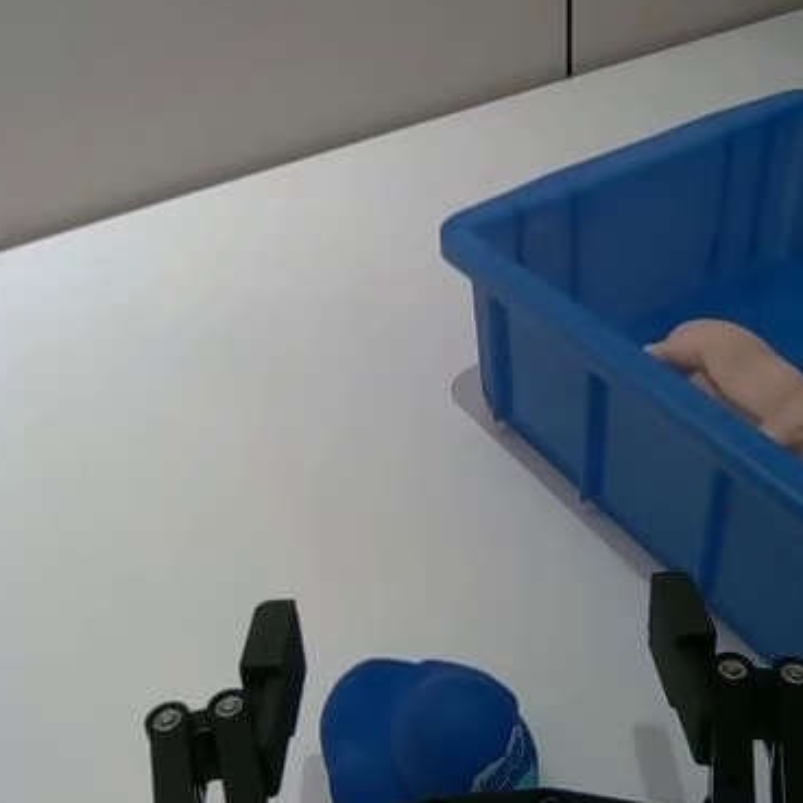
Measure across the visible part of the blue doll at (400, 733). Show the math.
True size ~ 4.2 cm
Edge pixels: (322, 749), (519, 709)
Size in the image = sqrt((519 - 322)**2 + (749 - 709)**2) = 201 px
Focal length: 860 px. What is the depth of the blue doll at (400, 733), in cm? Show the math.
Depth = focal length * true size / size in the image = 860 * 4.2 / 201 = 18.0 cm
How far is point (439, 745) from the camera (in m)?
0.167
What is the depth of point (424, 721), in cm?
17.1
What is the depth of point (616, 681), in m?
0.218
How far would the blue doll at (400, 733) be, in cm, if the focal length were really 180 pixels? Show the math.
Depth = focal length * true size / size in the image = 180 * 4.2 / 201 = 3.8 cm
